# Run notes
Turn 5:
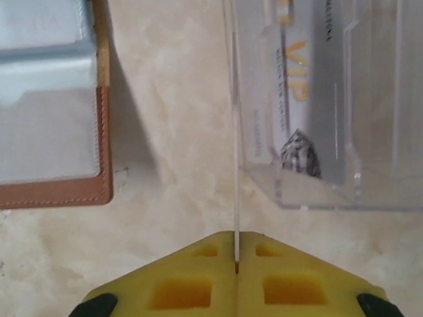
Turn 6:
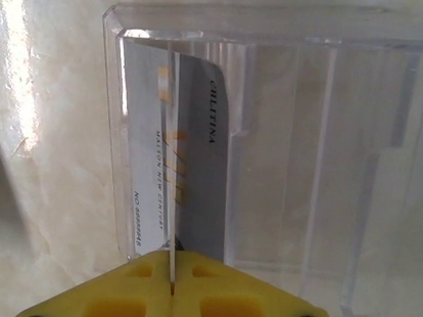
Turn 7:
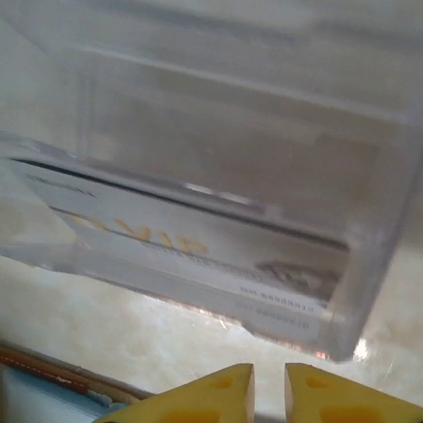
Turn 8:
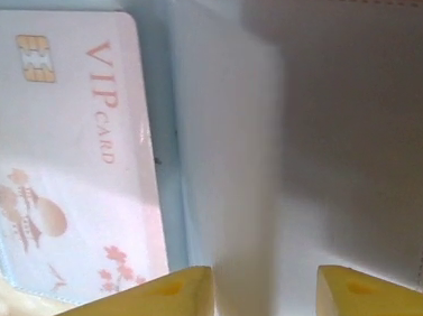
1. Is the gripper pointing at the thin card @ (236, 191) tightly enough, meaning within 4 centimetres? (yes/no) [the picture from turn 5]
no
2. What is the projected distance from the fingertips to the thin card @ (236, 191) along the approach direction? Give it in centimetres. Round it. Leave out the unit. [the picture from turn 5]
11
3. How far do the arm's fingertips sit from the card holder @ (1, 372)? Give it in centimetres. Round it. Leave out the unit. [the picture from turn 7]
15
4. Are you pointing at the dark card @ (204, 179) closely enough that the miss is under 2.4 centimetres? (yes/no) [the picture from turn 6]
yes
